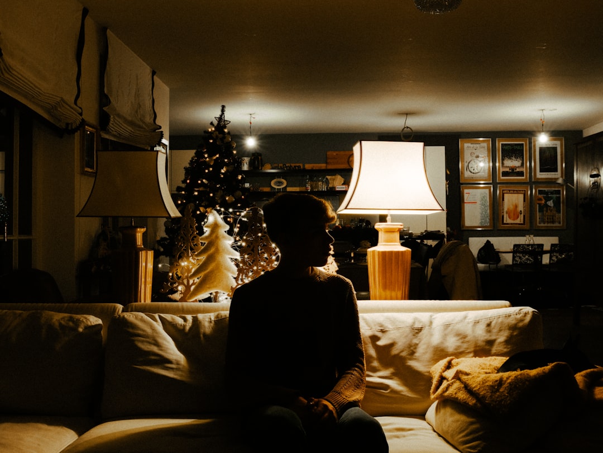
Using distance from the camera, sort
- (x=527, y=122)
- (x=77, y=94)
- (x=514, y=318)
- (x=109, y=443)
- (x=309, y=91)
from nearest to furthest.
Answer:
(x=109, y=443)
(x=514, y=318)
(x=77, y=94)
(x=309, y=91)
(x=527, y=122)

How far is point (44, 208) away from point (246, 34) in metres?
2.03

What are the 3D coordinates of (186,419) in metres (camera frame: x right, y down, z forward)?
(-0.37, 0.63, 1.61)

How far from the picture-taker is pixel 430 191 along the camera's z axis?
212 cm

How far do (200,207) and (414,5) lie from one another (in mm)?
3311

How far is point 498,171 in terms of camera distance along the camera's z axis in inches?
326

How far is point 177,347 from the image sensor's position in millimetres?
1740

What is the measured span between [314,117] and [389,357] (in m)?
5.65

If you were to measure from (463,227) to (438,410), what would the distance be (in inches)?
279

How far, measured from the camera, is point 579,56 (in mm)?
4543

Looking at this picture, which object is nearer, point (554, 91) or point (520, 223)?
point (554, 91)

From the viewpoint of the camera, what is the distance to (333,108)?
648cm

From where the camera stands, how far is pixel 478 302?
200 centimetres

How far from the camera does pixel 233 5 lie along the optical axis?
3.48 metres

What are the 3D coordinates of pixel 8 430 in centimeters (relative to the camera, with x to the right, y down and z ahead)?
(-91, 63, 153)

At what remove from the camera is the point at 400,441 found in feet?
4.83

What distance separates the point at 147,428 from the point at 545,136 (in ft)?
26.0

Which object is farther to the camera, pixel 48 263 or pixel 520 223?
pixel 520 223

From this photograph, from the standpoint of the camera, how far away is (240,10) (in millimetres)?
3551

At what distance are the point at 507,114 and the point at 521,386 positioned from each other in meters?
6.49

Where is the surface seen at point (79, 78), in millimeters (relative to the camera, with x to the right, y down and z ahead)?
(-1531, -1019, 3408)

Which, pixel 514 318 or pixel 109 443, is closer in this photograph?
pixel 109 443

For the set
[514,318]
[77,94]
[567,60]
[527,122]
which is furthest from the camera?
[527,122]
